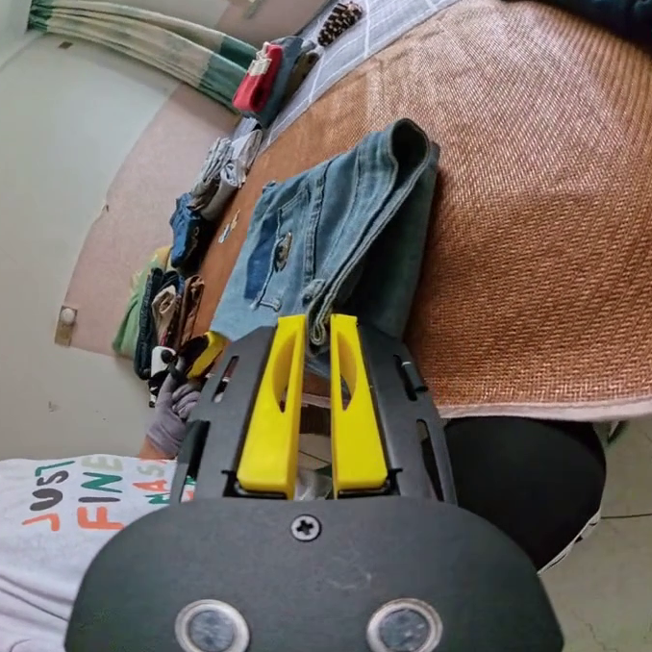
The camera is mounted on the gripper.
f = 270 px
In the depth comparison of the spot at (180, 179) and the spot at (89, 355), the closer one is the spot at (89, 355).
The spot at (528, 384) lies at roughly 20cm from the camera.
Comparing the spot at (112, 396) with the spot at (469, 216), the nearer to the camera is the spot at (469, 216).
The photo places the spot at (556, 281) at a depth of 19cm.
In this image, the depth of the spot at (536, 128) is roughly 22cm.
As the crow flies, the spot at (89, 355) to the spot at (556, 281) is 241cm.
